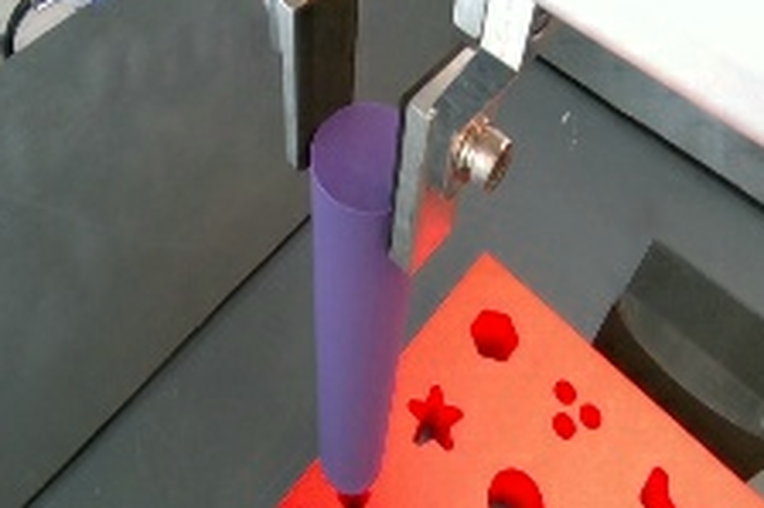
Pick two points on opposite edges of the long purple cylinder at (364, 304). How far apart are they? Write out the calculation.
True size ≈ 3.1 cm
Endpoints: (314, 306), (406, 303)
Apparent size = √((406 − 314)² + (306 − 303)²) = 92 px
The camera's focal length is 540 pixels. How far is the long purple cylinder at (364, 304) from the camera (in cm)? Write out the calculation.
Depth = focal length × true size / apparent size = 540 × 3.1 / 92 = 18.2 cm
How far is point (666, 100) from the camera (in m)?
0.524
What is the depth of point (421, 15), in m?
0.556
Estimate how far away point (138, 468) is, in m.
0.411
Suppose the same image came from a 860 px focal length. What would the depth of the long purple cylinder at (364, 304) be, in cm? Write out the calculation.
Depth = focal length × true size / apparent size = 860 × 3.1 / 92 = 29.0 cm
